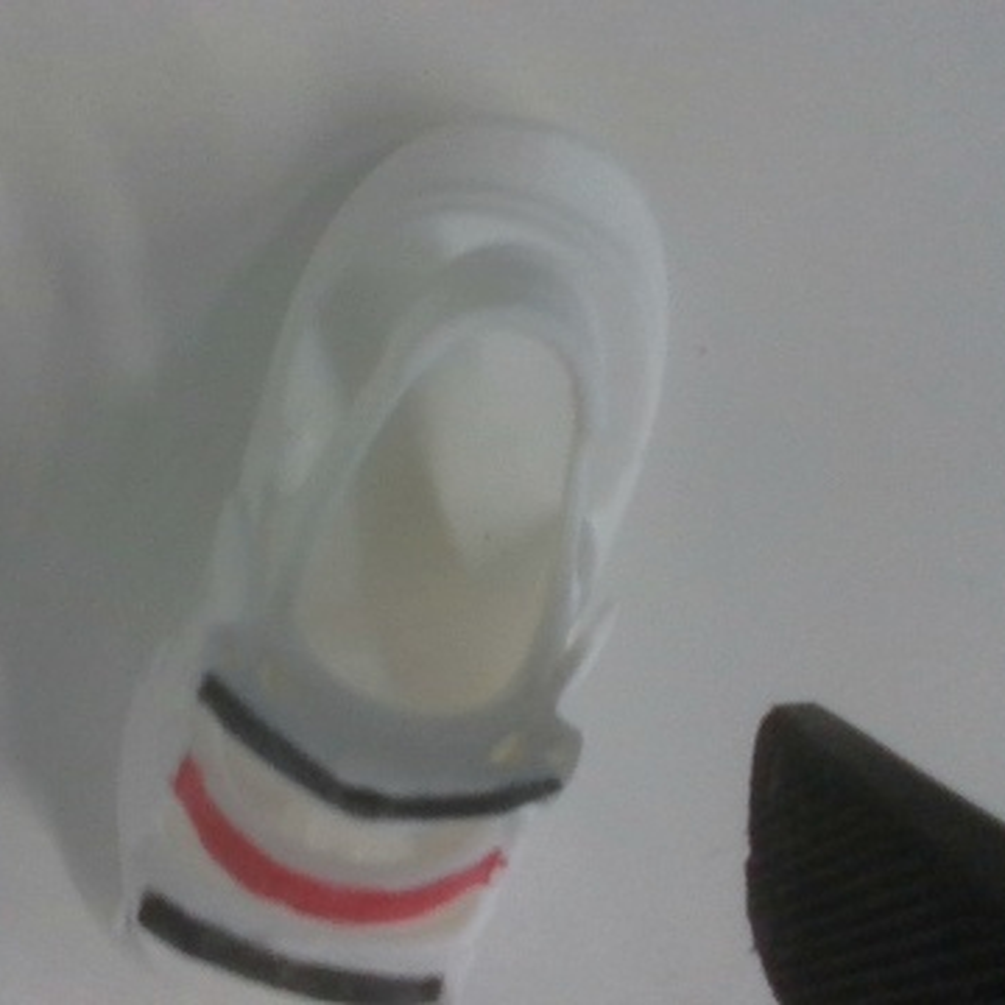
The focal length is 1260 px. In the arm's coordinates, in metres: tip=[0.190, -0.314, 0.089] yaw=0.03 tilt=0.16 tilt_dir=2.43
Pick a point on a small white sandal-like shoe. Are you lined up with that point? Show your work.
Small white sandal-like shoe: pixel (400, 531)
Going straight down, the gripper lands at: (414, 602)
Offset right in the image ~ -0.002 m
Offset up in the image ~ 0.010 m
Image right, in the arm's axes = (cos(yaw), sin(yaw)) = (cos(0.03), sin(0.03)) = (1.000, 0.030)
Image up, in the arm's axes = (-sin(yaw), cos(yaw)) = (-0.030, 1.000)
Move = offset right * image right + offset up * image up = -0.002 * (1.000, 0.030) + 0.010 * (-0.030, 1.000) = (-0.002, 0.010) m
Target = tip + move = (0.190, -0.314) + (-0.002, 0.010) = (0.188, -0.304) m
Distance to move = sqrt((-0.002)**2 + 0.010**2) = 0.010 m
Lined up (within 0.02 m)? 0.010 < 0.02, so yes
